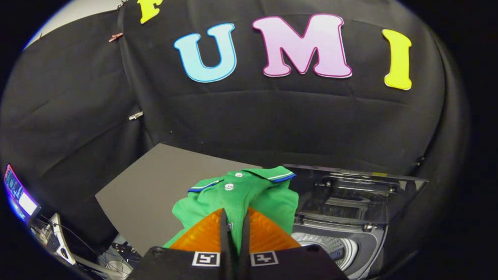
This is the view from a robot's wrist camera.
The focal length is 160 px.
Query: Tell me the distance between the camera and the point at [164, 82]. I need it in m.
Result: 0.787 metres
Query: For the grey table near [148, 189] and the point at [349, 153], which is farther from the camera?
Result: The point at [349, 153]
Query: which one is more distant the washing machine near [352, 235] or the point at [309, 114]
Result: The point at [309, 114]
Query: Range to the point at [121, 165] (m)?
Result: 0.864 metres
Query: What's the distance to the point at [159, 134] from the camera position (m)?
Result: 1.021 metres
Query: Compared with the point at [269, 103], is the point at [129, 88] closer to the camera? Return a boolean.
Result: False
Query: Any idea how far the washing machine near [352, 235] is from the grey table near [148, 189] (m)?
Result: 0.570 metres
